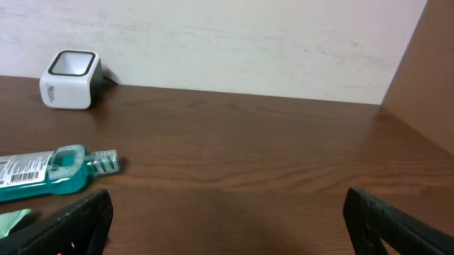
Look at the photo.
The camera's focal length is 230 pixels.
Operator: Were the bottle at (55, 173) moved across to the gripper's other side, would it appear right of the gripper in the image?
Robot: Yes.
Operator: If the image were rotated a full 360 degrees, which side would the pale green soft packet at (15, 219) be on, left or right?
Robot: Left.
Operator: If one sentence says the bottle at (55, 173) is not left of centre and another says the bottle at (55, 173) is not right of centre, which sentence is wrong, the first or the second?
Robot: The first.
